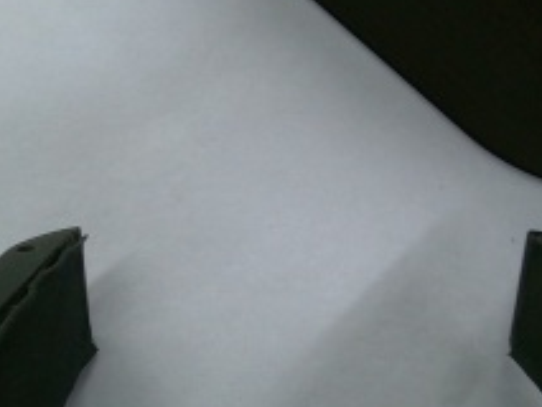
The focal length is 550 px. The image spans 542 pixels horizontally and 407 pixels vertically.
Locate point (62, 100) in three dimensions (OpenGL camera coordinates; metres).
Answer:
(-0.047, 0.023, -0.125)

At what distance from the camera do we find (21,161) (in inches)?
4.57

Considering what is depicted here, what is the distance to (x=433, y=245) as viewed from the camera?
0.393ft

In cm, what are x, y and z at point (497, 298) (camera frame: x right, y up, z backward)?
(4.7, -2.0, -11.6)

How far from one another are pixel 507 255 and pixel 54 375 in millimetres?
94

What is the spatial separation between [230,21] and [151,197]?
53 mm

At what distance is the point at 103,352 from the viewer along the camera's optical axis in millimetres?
100

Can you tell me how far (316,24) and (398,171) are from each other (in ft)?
0.151

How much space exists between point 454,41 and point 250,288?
0.068 m

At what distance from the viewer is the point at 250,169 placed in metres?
0.123

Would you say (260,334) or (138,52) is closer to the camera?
(260,334)

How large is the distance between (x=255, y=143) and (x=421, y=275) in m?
0.046

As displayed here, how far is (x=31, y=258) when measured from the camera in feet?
0.253

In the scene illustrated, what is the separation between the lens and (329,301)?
0.111 metres

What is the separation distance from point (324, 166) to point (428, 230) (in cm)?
2.7

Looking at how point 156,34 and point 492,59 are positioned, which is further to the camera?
point 156,34

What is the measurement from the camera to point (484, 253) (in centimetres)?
12.0

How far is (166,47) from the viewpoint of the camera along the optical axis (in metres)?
0.135

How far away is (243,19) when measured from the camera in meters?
0.143

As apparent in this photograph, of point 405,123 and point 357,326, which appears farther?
point 405,123

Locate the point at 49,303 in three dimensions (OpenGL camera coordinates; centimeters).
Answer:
(-3.1, -1.4, -7.4)
